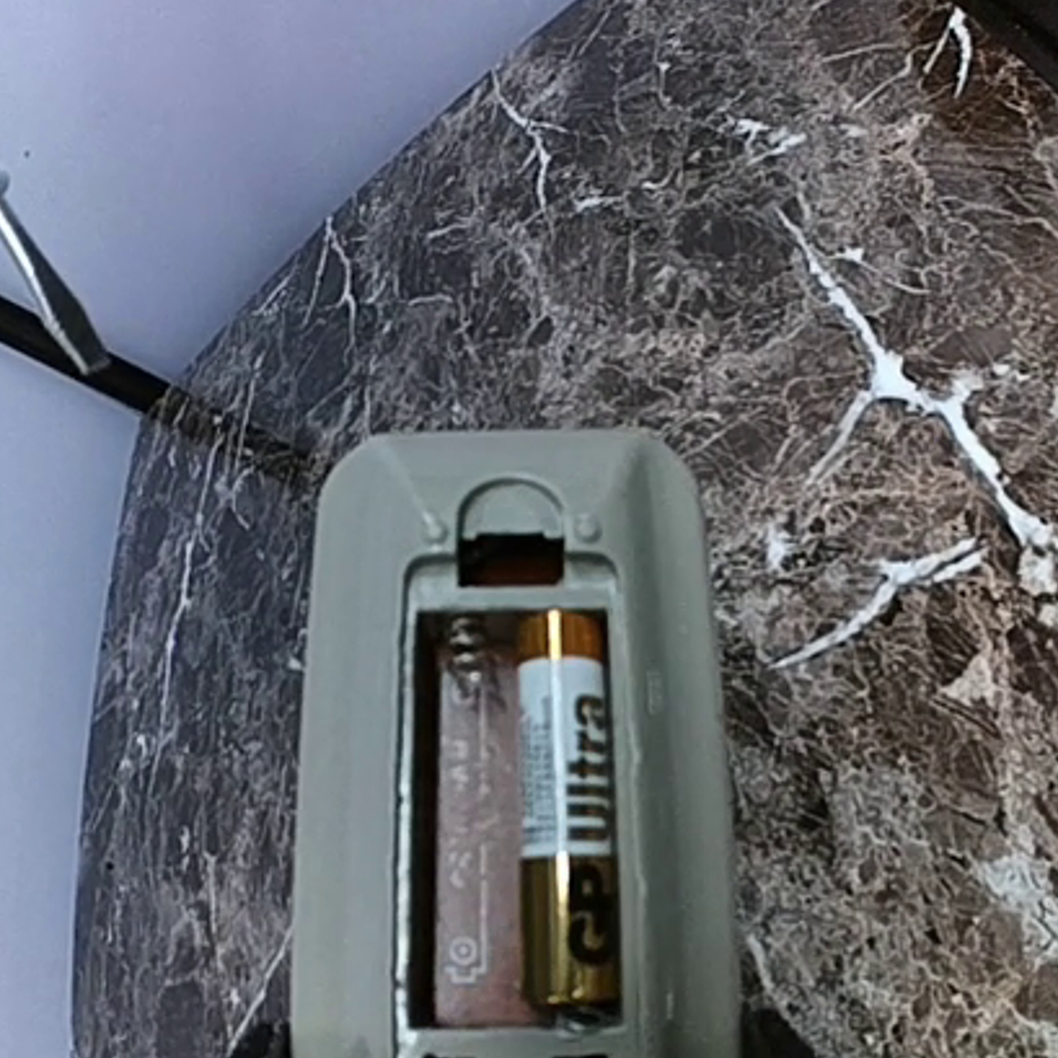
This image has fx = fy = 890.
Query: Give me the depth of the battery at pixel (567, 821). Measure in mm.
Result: 89
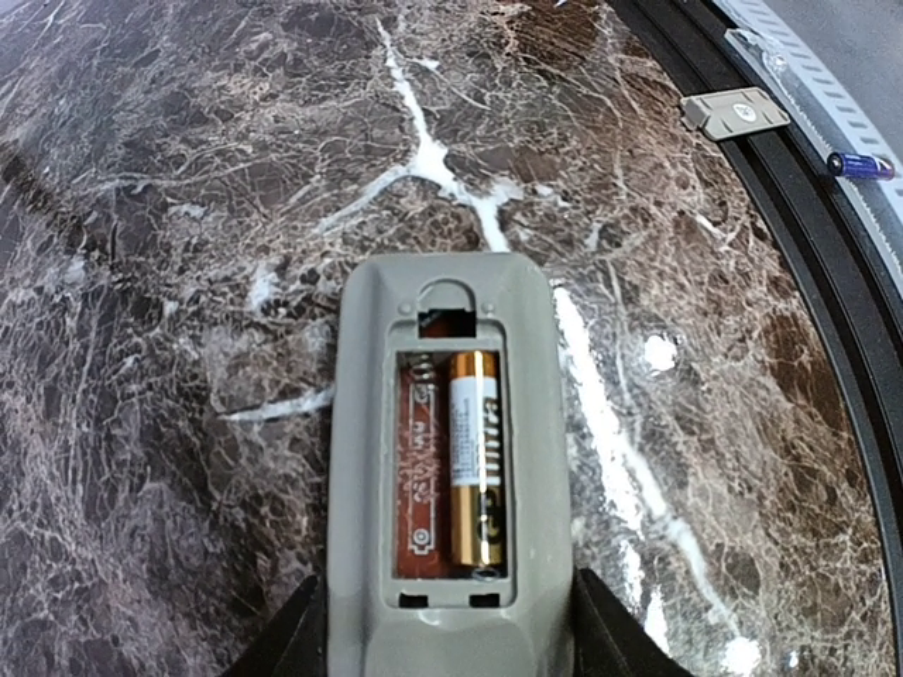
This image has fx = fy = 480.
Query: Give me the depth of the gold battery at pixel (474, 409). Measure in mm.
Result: 93
